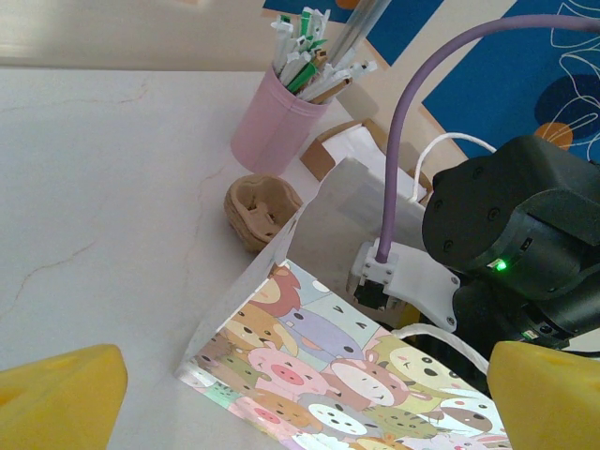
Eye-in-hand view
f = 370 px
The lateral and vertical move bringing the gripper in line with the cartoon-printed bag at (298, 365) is 0.4 cm left and 12.8 cm down.
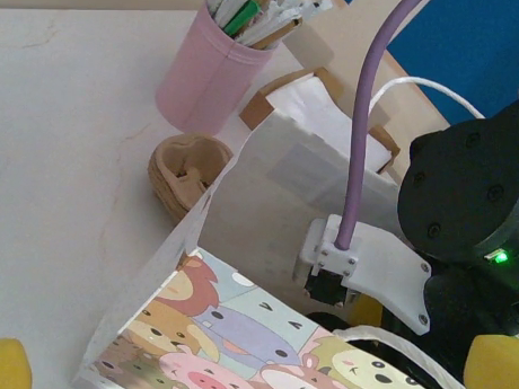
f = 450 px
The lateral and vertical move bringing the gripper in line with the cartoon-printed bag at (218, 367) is 1.5 cm left and 12.7 cm down.
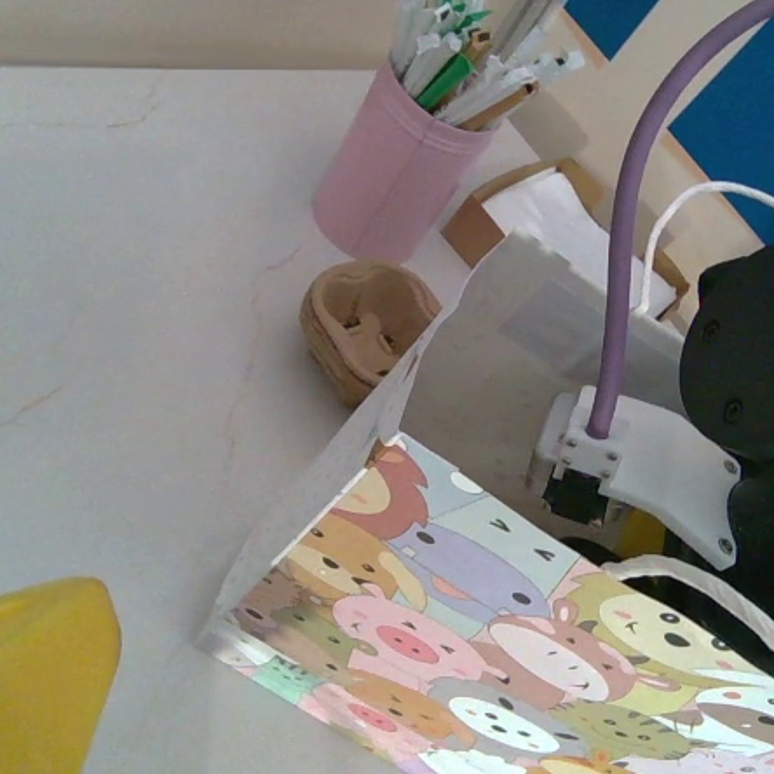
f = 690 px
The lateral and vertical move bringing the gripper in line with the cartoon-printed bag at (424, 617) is 0.9 cm left and 12.7 cm down.
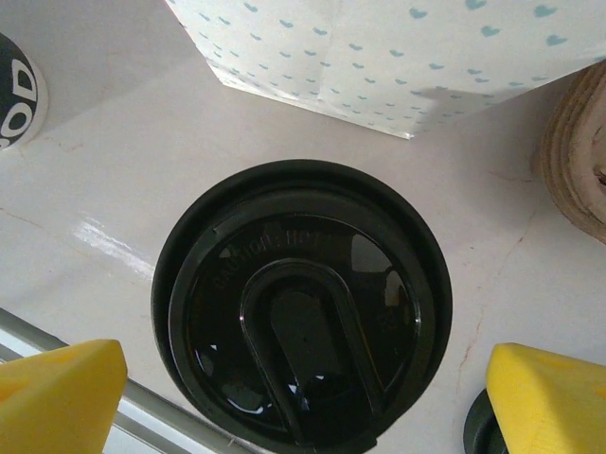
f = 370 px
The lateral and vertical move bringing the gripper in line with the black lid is 0.1 cm left and 1.3 cm up.
